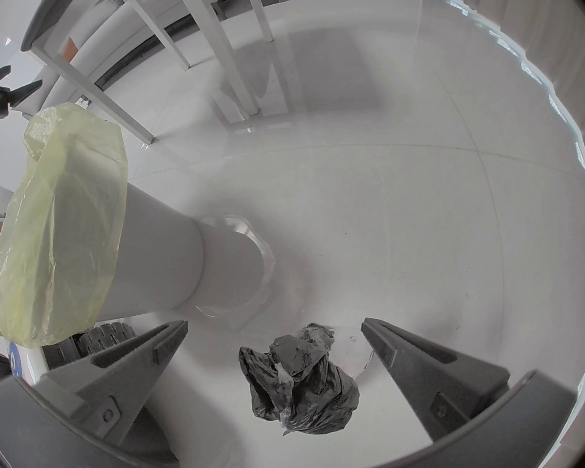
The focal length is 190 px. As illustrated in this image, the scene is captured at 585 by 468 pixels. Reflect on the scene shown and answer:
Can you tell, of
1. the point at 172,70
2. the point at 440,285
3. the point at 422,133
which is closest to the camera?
the point at 440,285

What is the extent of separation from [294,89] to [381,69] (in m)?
0.21

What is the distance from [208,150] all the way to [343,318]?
394 mm

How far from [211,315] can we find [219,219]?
0.16 meters

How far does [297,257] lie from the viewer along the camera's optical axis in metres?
0.27

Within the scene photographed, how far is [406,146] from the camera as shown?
273mm

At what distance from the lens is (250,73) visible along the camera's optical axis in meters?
0.40

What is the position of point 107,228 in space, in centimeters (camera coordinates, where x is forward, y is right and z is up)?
(9.4, -12.8, 0.3)

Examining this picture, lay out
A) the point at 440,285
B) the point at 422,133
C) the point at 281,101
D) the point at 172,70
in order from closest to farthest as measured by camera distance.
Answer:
the point at 440,285
the point at 422,133
the point at 281,101
the point at 172,70

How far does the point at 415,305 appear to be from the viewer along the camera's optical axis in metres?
0.22

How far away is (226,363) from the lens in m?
0.25

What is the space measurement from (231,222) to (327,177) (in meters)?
0.17

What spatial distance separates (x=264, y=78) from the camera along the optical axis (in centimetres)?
37.9

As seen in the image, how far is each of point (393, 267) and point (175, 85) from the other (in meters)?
0.82

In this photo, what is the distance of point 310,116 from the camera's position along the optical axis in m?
0.32

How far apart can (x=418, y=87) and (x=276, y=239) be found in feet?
1.42

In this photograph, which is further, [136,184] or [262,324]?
[136,184]

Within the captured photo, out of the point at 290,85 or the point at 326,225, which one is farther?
the point at 290,85

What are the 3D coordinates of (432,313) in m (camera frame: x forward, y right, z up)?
(0.215, 0.193, -0.107)

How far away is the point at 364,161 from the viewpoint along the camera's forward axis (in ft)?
0.92

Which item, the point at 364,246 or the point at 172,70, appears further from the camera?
the point at 172,70

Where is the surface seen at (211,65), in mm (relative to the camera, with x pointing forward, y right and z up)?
(459, -258, 568)

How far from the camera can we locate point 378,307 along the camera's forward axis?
0.23 meters
